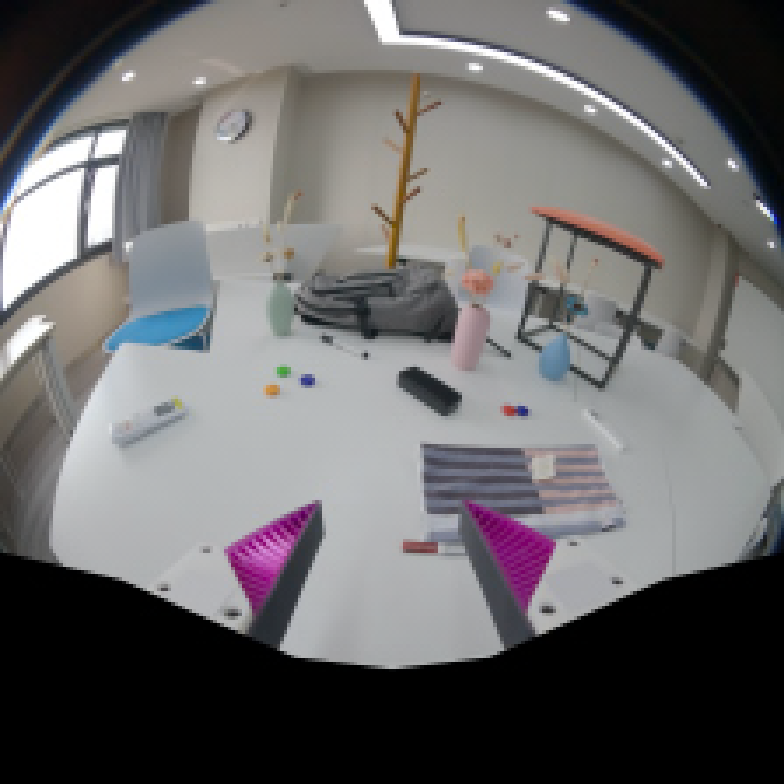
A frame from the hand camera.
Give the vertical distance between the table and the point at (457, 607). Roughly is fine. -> about 0 inches
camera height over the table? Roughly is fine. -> about 13 inches
